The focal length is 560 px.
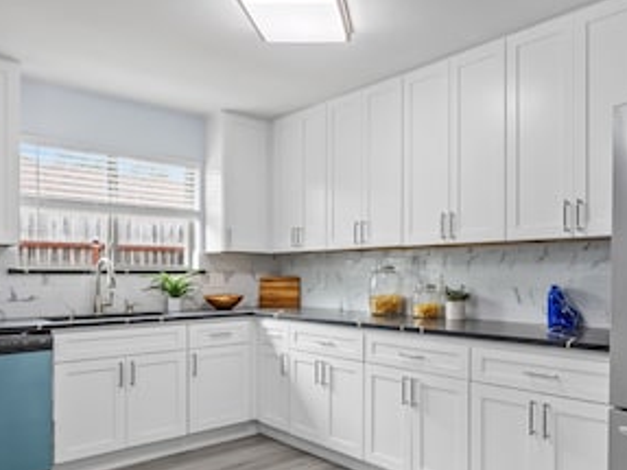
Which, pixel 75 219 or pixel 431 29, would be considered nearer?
pixel 431 29

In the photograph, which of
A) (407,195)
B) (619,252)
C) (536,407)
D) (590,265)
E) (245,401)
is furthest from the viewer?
(245,401)

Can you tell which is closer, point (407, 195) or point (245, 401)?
point (407, 195)

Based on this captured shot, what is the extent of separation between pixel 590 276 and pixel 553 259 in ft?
0.86

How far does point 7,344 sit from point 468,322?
2.65 metres

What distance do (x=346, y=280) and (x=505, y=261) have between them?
160 cm

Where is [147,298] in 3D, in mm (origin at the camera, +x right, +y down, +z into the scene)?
(-1227, 516, 4642)

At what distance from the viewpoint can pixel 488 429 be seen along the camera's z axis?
8.51 feet

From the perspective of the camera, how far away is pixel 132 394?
3873 millimetres

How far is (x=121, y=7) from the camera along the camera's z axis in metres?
3.06

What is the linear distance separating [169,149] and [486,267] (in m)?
2.81

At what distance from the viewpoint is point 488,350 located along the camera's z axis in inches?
103

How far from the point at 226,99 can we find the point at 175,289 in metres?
1.50

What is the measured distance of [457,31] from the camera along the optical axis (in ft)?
9.97

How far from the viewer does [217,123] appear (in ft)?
16.1

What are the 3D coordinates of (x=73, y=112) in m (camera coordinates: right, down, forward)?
(-1.66, -0.86, 4.51)

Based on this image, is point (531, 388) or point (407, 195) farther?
point (407, 195)

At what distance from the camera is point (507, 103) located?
9.76 ft

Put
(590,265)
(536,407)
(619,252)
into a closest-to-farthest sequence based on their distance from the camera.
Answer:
1. (619,252)
2. (536,407)
3. (590,265)

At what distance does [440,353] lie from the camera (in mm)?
2869

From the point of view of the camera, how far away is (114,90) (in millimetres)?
4491

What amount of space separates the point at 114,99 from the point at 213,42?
1.58 meters

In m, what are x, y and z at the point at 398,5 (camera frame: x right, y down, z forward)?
(0.45, -1.11, 2.79)
